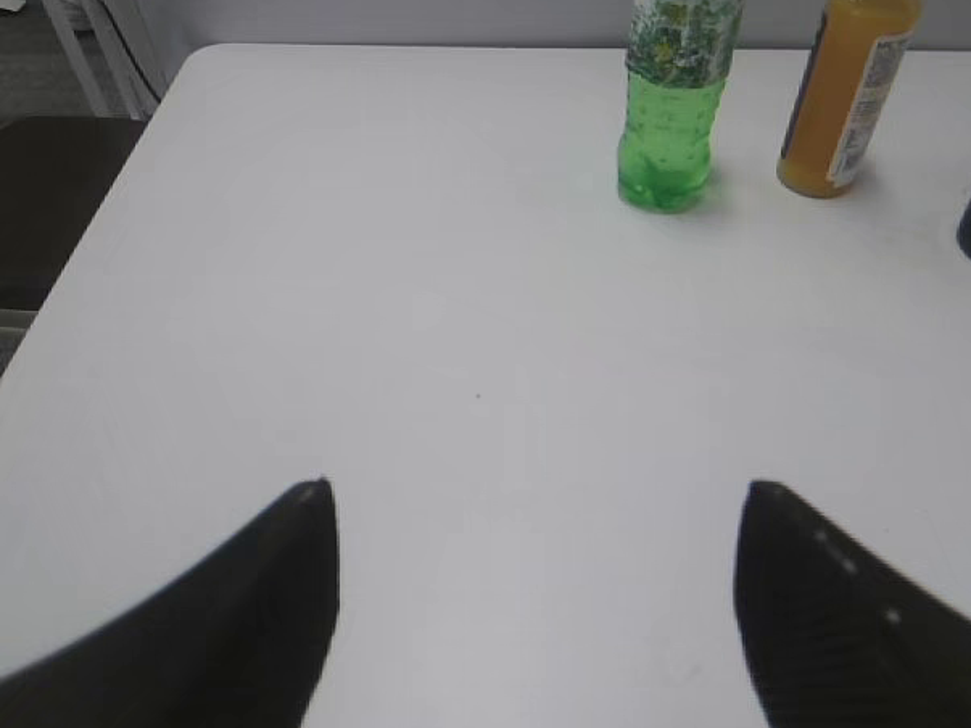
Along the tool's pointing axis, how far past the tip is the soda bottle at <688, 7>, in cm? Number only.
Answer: 31.4
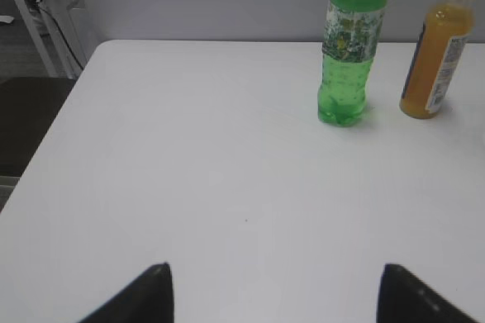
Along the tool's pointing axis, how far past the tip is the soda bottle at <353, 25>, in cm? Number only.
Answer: 31.6
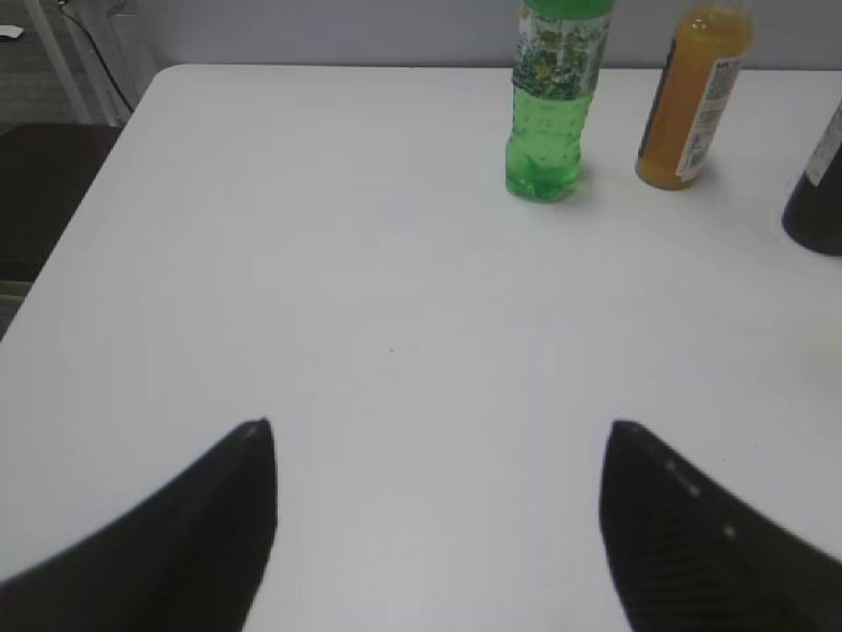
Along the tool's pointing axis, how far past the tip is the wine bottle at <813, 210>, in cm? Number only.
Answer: 33.7
